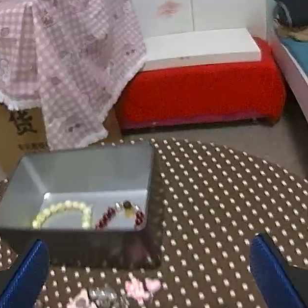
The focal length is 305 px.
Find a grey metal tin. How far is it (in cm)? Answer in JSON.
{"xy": [72, 248], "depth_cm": 24.8}
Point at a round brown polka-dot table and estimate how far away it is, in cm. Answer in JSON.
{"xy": [225, 211], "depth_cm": 29.4}
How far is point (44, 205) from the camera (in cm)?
33.9
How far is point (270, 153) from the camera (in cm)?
130.2
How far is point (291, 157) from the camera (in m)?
1.256
